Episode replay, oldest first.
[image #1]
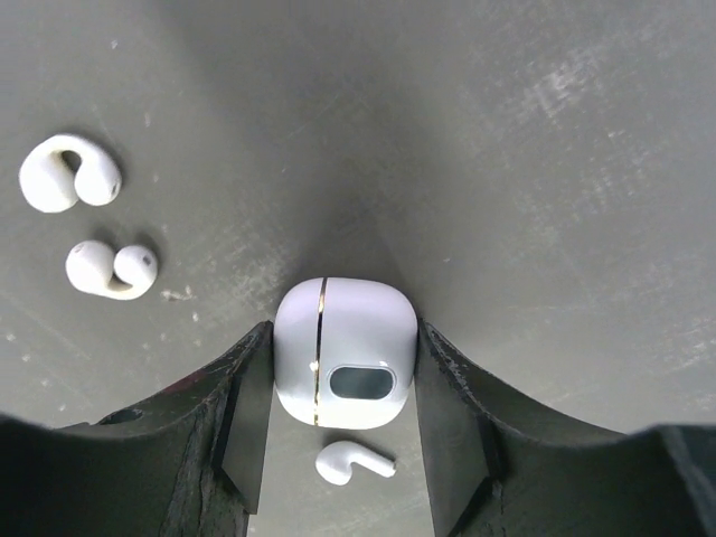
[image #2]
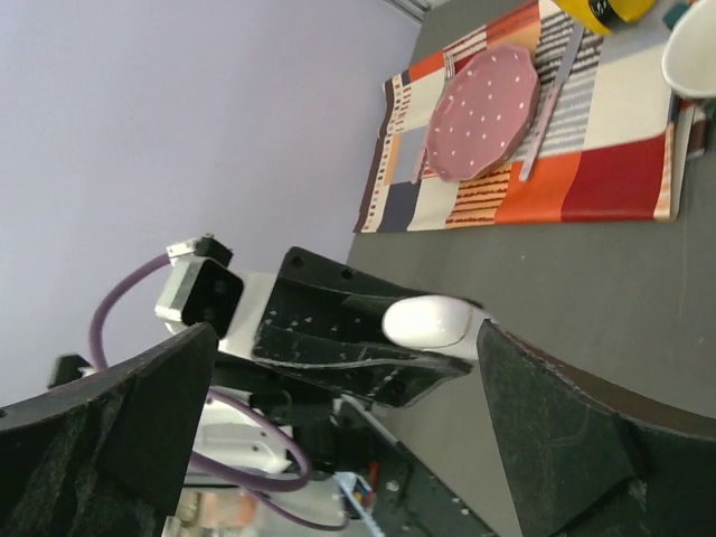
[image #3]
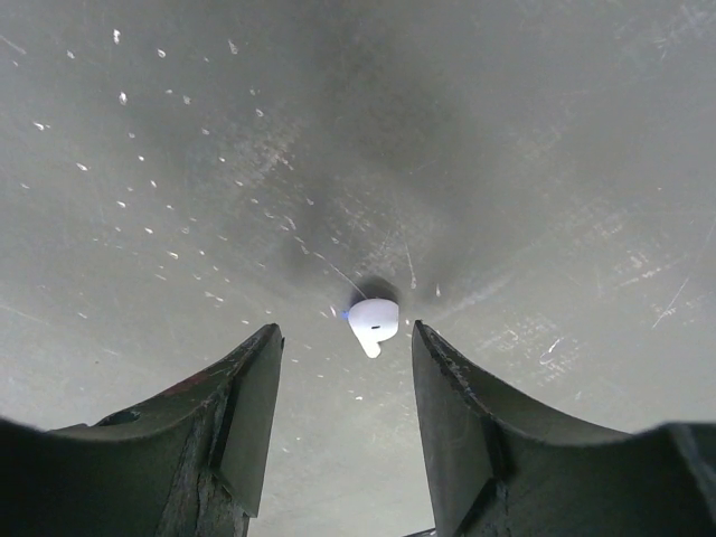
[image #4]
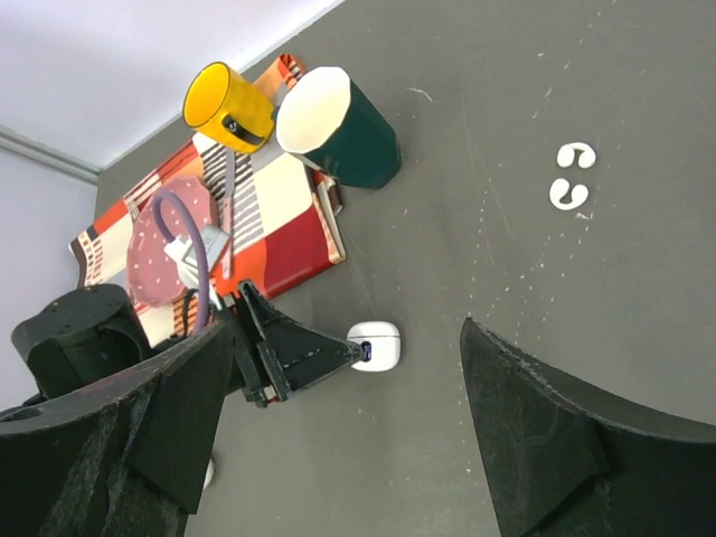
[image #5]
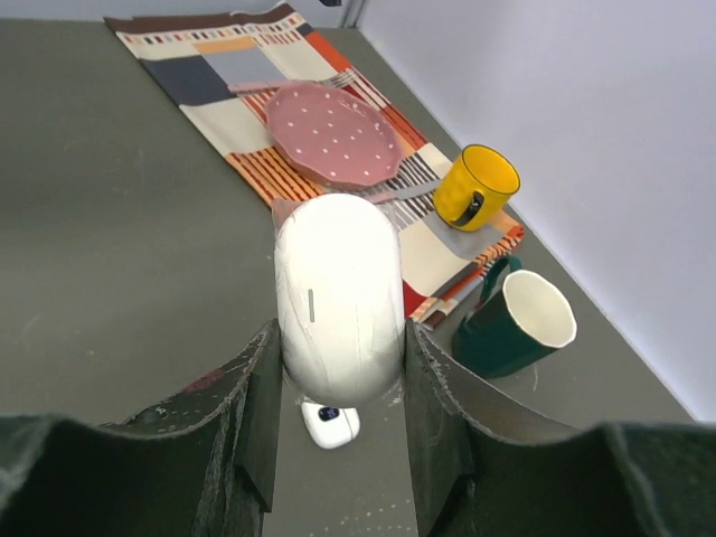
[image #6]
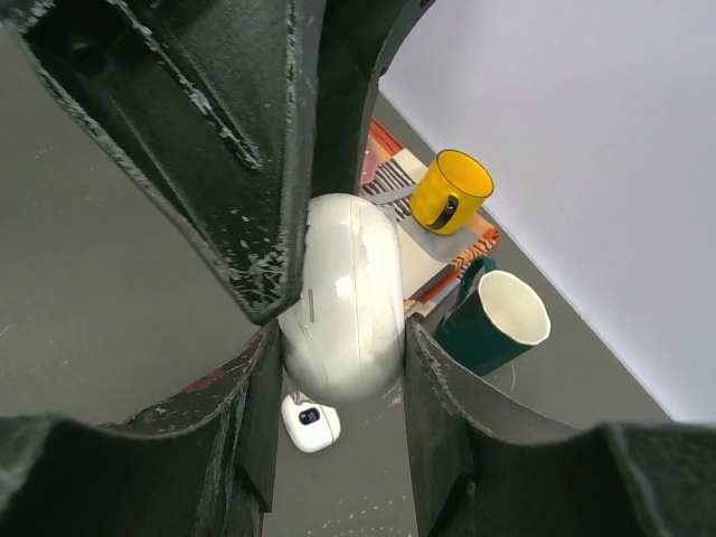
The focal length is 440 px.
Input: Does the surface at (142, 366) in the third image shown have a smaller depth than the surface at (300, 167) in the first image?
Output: No.
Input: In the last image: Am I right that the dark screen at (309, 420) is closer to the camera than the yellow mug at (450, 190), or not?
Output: Yes.
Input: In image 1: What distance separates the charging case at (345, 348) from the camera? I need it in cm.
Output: Roughly 13.1 centimeters.
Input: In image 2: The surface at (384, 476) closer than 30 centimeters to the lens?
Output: No.
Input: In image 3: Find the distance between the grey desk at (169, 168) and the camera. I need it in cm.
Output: Roughly 13.2 centimeters.
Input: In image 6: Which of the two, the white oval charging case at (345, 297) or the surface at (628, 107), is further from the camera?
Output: The surface at (628, 107).
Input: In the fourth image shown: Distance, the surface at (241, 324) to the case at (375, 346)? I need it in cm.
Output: Roughly 12.0 centimeters.
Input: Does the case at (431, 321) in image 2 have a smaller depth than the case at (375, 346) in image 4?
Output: Yes.
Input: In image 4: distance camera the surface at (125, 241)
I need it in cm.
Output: Roughly 72.7 centimeters.
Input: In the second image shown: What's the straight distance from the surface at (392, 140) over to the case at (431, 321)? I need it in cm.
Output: Roughly 67.9 centimeters.
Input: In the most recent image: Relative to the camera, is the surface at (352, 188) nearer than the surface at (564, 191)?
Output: Yes.
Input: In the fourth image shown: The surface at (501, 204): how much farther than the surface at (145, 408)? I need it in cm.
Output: Roughly 29.7 centimeters.
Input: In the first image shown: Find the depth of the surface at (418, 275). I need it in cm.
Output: Roughly 14.2 centimeters.
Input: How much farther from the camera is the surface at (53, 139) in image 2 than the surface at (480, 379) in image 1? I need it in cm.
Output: 55.0 centimeters.
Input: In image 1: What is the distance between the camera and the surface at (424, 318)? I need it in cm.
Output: Roughly 14.8 centimeters.
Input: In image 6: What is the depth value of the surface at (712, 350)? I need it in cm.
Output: Roughly 57.1 centimeters.
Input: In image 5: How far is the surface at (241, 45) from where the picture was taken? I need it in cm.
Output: Roughly 64.8 centimeters.
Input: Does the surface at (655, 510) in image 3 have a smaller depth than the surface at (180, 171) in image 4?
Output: Yes.
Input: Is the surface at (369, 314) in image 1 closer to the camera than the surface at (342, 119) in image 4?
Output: Yes.
